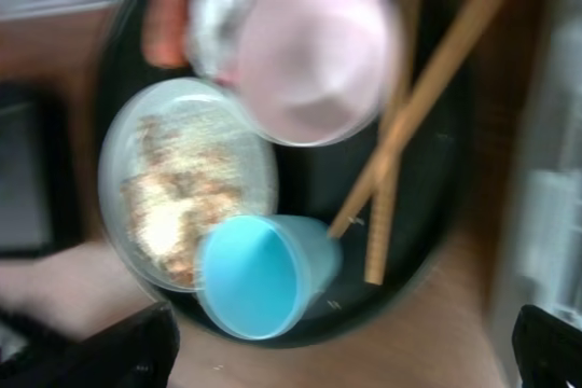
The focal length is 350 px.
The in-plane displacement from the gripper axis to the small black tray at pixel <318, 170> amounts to 0.8 in left and 1.2 in down.
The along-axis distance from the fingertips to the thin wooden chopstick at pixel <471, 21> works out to 7.2 in.
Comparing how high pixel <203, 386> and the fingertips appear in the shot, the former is lower.
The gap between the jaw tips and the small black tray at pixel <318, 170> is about 7.9 in.
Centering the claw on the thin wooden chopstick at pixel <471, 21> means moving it 3.3 in right and 3.1 in up.
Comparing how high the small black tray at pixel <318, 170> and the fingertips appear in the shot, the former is higher.
